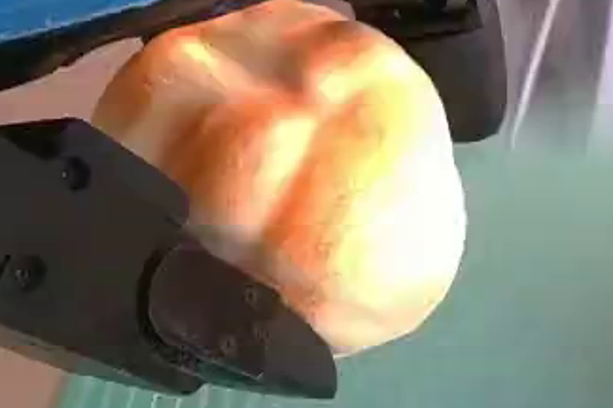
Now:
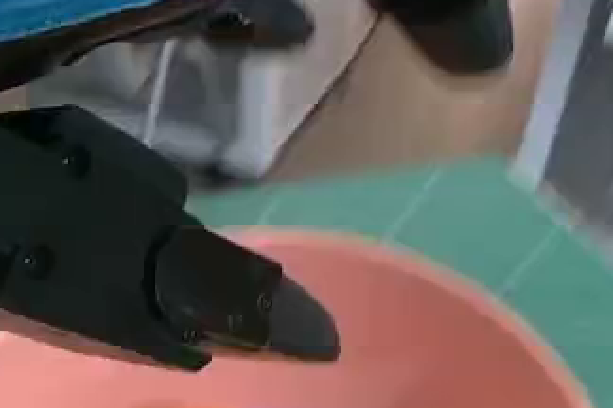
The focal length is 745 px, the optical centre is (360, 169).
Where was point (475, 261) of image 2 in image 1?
out of view
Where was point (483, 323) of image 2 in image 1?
out of view
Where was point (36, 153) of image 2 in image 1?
on the gripper
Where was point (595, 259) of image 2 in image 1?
out of view
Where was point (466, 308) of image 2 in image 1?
out of view
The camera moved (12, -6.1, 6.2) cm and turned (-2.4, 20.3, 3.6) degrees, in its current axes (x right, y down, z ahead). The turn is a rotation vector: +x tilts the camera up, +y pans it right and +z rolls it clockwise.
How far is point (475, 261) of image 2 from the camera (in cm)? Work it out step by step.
Match in image 1: out of view, so can't triangulate
Depth by eye ≈ 44.3 cm
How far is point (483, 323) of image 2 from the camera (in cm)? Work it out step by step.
Match in image 1: out of view, so can't triangulate
Depth by eye ≈ 26.6 cm
